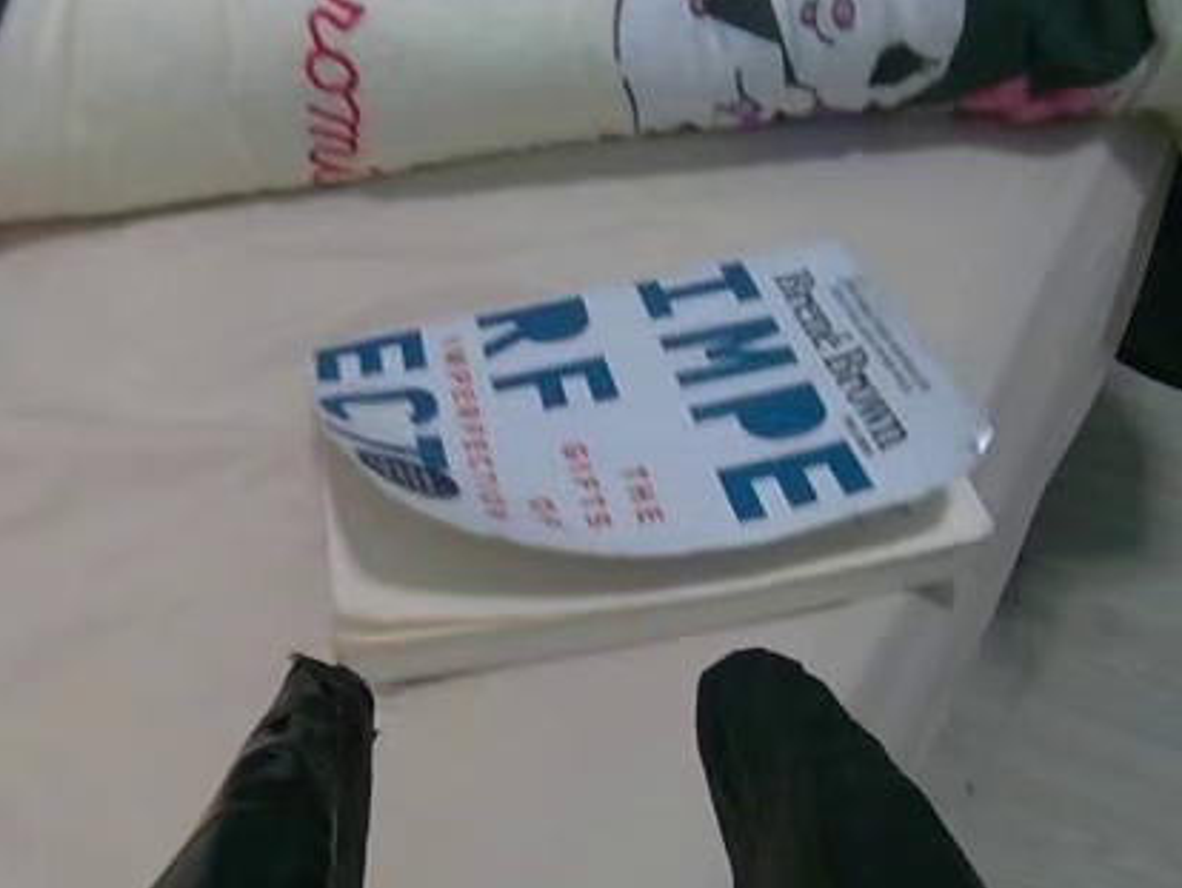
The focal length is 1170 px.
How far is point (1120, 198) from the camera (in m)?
0.474
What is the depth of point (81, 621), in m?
0.406
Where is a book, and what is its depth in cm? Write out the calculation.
Pixel: (720, 446)
Edges: (331, 525), (960, 396)
Apparent size = √((960 − 331)² + (525 − 396)²) = 642 px
Real size ≈ 20.0 cm
Depth = focal length × real size / apparent size = 1170 × 20.0 / 642 = 36.4 cm
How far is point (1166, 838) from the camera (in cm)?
78.8
